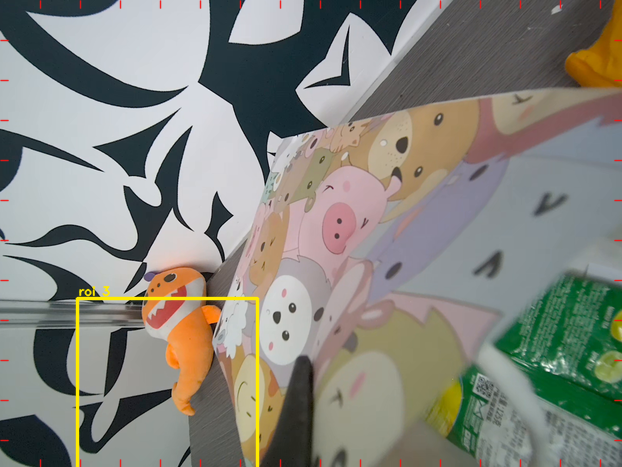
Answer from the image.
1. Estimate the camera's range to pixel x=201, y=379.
Around 44.9 cm.
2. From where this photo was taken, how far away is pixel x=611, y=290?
It's about 14.8 cm away.
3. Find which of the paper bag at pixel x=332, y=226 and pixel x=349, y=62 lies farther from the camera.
The more distant is pixel x=349, y=62.
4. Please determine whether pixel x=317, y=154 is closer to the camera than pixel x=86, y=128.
Yep
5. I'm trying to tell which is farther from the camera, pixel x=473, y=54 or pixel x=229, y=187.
Farther: pixel x=229, y=187
